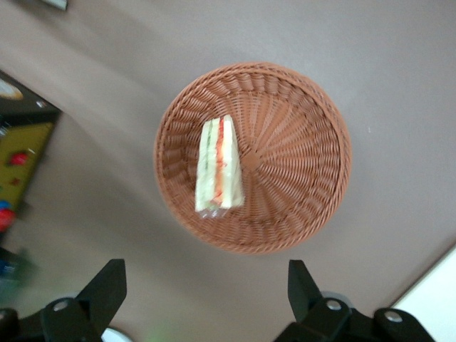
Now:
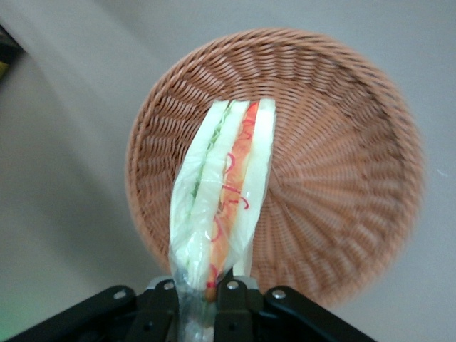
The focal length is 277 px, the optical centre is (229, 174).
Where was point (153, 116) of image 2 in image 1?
[166, 137]
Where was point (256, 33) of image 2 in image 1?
[221, 70]
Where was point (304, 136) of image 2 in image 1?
[270, 126]
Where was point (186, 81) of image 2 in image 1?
[183, 109]
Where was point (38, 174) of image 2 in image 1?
[91, 195]
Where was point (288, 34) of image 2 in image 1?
[241, 67]
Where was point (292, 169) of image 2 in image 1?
[267, 150]
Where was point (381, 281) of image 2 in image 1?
[347, 213]
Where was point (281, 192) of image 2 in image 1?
[264, 167]
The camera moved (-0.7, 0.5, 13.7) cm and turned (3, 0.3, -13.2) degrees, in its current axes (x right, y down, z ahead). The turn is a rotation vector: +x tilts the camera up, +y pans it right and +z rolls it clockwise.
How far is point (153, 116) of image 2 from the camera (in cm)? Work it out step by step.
Match in image 1: (166, 137)
Lens distortion: small
With the camera's turn undone = (166, 137) rotated by (-3, -0.3, 13.2) degrees = (173, 138)
Disparity in y = 138 − 116 = 22 px
Pixels from centre = 138 − 174 = -36 px
Depth = (focal length × move down − pixels from centre × move ahead) ÷ disparity = (277 × 0.5 − (-36) × 13.7) ÷ 22 = (138.5 − (-493.2)) ÷ 22 = 631.7 ÷ 22 = 28.7 cm
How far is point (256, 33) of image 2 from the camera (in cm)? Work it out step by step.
Match in image 1: (221, 70)
Lens distortion: small
With the camera's turn undone = (221, 70) rotated by (-3, -0.3, 13.2) degrees = (242, 87)
Disparity in y = 87 − 33 = 54 px
Pixels from centre = 87 − 174 = -87 px
Depth = (focal length × move down − pixels from centre × move ahead) ÷ disparity = (277 × 0.5 − (-87) × 13.7) ÷ 54 = (138.5 − (-1191.9)) ÷ 54 = 1330.4 ÷ 54 = 24.6 cm
